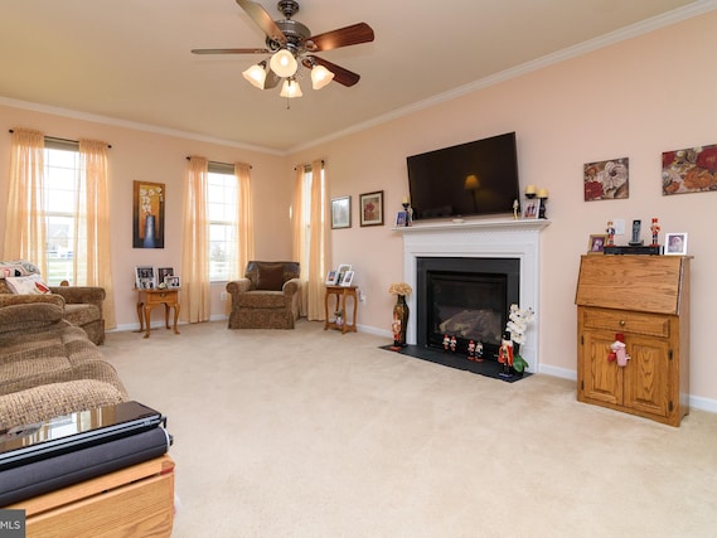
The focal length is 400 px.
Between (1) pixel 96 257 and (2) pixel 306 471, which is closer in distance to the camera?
(2) pixel 306 471

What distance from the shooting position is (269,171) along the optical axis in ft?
21.4

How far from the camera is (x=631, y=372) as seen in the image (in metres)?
2.70

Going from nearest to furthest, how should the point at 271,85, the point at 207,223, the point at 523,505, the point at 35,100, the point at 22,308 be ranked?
1. the point at 523,505
2. the point at 22,308
3. the point at 271,85
4. the point at 35,100
5. the point at 207,223

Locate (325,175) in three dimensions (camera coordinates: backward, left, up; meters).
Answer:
(-5.83, 0.48, 1.35)

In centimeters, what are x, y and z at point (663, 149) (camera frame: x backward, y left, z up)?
(-294, -214, 84)

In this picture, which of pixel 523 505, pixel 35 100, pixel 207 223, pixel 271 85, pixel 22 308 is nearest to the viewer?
pixel 523 505

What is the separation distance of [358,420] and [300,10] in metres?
2.76

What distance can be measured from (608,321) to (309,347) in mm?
2765

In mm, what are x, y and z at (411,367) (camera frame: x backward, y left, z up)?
(-3684, -475, -891)

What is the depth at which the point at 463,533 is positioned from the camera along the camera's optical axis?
60.4 inches

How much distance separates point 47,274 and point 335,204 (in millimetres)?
3642

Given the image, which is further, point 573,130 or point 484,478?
point 573,130

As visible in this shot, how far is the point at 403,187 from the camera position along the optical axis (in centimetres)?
478

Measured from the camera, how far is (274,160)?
6.59 m

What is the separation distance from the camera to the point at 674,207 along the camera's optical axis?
2.89 m

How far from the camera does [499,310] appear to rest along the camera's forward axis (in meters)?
3.90

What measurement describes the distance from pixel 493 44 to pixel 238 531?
11.9ft

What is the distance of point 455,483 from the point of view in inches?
73.3

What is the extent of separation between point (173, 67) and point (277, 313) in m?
3.01

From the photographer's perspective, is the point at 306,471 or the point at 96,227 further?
the point at 96,227

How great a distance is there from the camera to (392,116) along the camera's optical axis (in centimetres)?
483

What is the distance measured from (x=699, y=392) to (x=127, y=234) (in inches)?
234
